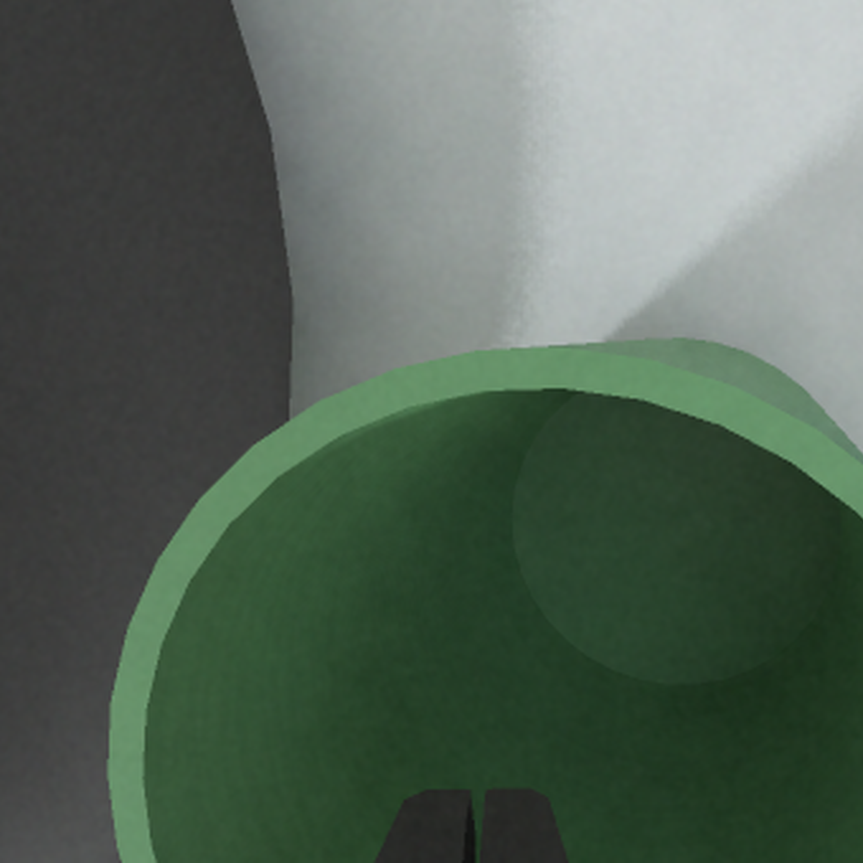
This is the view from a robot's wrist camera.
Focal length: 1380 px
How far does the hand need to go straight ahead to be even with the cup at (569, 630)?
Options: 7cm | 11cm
7cm
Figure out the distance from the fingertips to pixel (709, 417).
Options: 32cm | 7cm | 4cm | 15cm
4cm
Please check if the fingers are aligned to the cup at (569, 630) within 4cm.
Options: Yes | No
No
